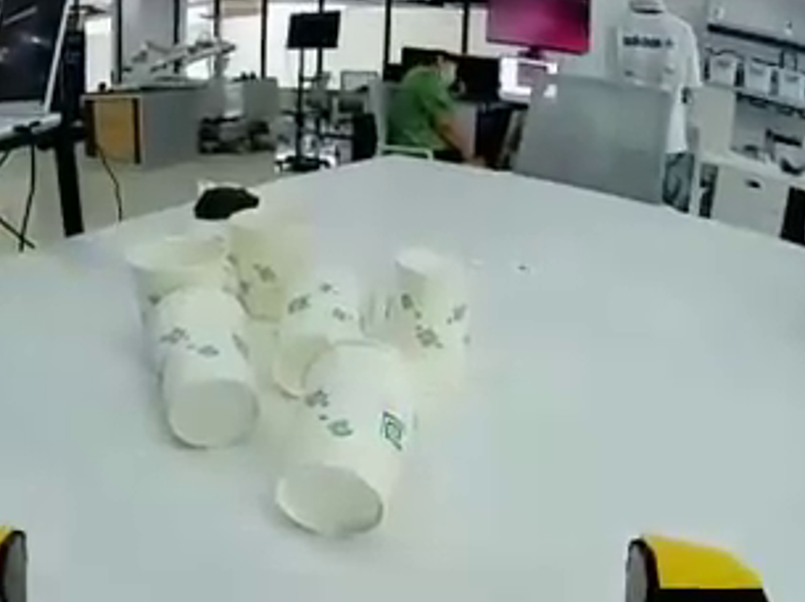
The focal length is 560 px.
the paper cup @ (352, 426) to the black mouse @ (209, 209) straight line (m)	0.581
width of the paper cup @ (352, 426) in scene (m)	0.055
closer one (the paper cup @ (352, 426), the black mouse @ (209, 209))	paper cup
